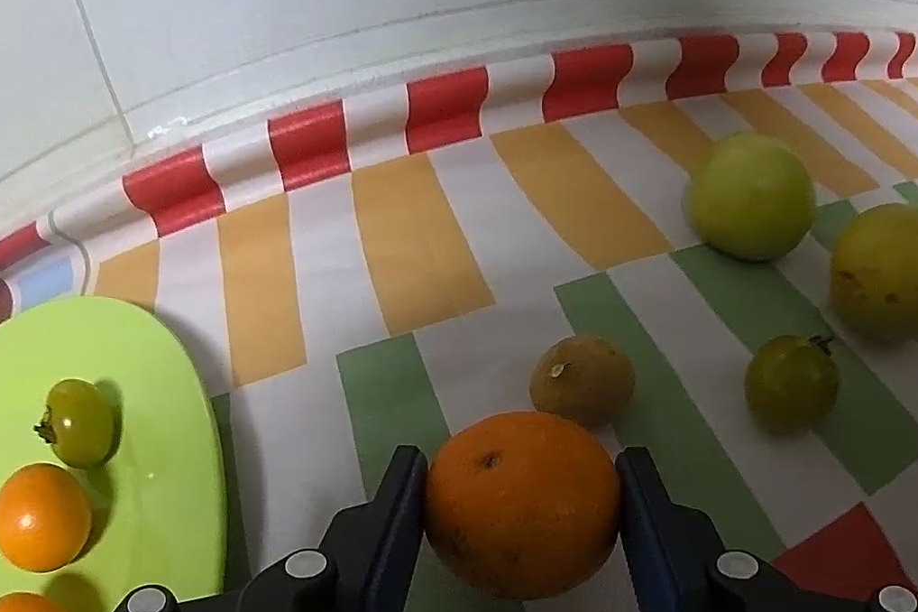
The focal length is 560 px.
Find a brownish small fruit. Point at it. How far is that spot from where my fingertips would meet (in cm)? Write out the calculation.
Where the fingertips would meet: pixel (520, 465), depth ≈ 13.1 cm
Brownish small fruit: pixel (583, 381), depth ≈ 14.5 cm
Forward = object depth - fingertip depth = 14.5 - 13.1 = 1.4 cm
Right of the fingertips ≈ 1.7 cm
Down from the fingertips ≈ -1.9 cm
Straight-line distance = √(forward² + right² + down²) = √(1.4² + 1.7² + (-1.9)²) = 2.9 cm
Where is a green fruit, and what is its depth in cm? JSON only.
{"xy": [749, 201], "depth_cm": 18.3}
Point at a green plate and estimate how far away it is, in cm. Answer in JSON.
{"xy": [158, 393], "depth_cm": 14.9}
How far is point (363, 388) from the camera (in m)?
0.170
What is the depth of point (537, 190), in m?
0.234
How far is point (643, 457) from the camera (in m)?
0.110
